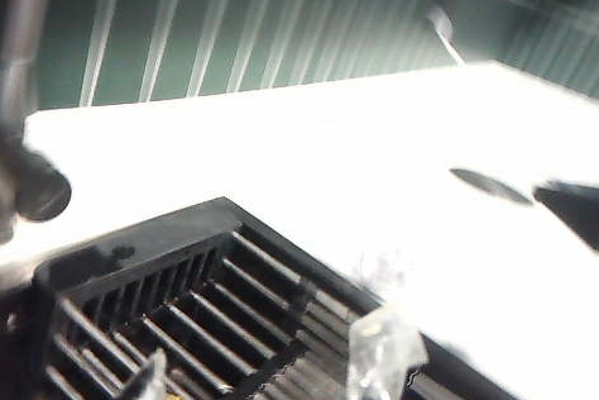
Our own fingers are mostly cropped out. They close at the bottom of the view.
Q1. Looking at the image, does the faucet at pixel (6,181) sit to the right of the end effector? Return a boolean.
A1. false

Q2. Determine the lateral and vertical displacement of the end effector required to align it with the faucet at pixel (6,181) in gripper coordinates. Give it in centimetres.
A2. left: 17.7 centimeters, down: 10.5 centimeters

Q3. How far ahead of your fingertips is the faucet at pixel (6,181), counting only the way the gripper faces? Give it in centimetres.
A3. 23.9 centimeters

